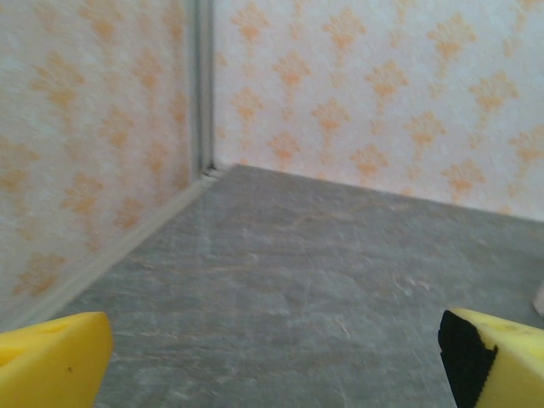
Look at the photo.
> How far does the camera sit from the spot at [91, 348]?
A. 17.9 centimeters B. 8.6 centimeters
B
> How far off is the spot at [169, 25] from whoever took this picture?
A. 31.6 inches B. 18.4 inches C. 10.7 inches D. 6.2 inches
B
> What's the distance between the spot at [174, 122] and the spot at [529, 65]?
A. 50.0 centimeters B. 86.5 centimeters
A
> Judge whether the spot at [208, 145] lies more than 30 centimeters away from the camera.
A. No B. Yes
B
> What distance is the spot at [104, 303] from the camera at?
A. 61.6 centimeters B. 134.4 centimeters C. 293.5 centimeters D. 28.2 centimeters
D
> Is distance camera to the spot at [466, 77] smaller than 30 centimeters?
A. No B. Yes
A
